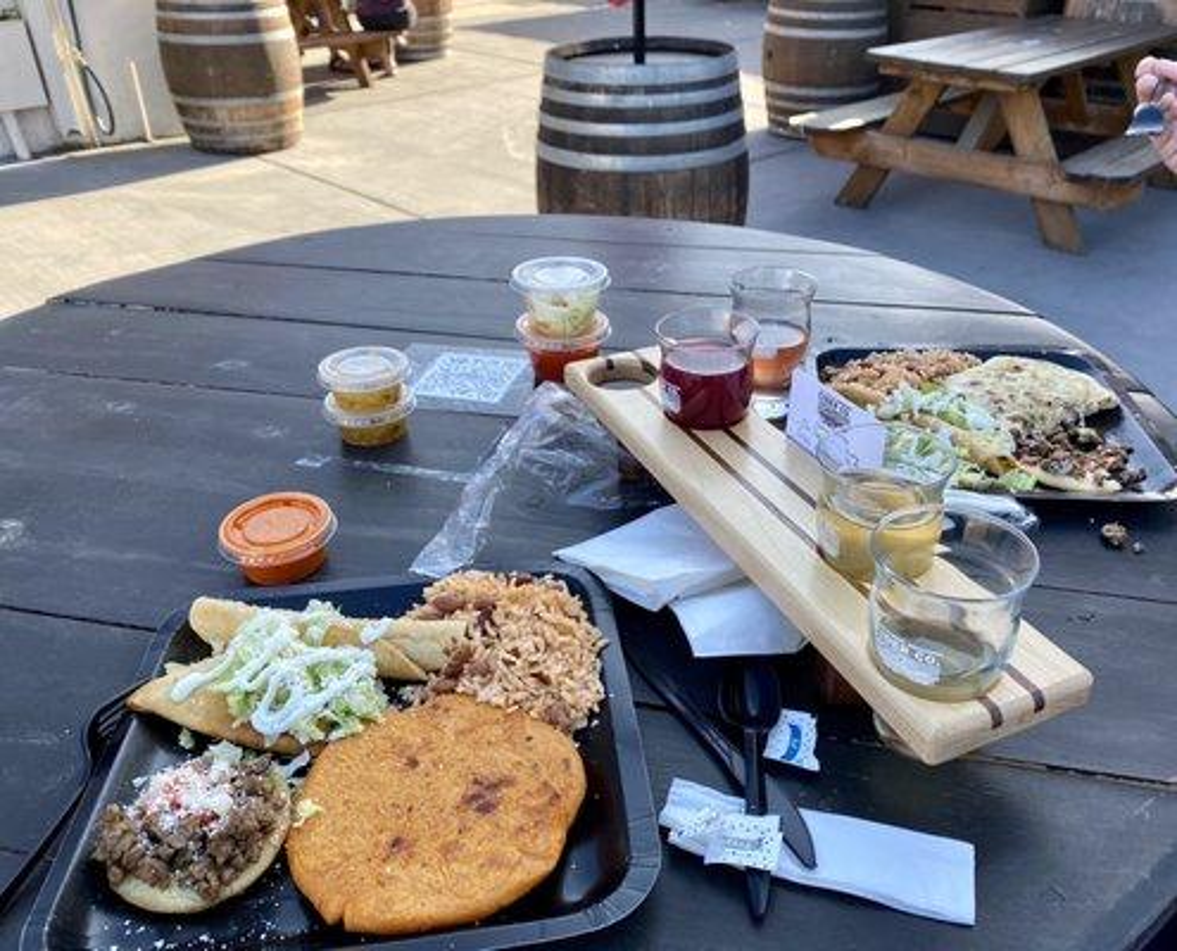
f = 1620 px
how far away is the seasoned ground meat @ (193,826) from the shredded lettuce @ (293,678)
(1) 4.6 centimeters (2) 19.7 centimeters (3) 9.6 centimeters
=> 3
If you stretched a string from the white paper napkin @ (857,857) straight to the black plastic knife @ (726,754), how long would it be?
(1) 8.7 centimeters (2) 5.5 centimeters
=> 1
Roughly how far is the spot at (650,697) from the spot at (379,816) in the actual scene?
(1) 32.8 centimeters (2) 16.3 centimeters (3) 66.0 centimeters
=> 2
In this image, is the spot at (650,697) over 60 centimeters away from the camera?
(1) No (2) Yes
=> 2
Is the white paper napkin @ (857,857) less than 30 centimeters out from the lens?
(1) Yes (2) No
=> 2
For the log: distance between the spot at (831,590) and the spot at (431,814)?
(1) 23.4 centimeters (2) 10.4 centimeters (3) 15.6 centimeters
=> 1
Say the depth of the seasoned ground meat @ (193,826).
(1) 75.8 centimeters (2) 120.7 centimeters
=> 1
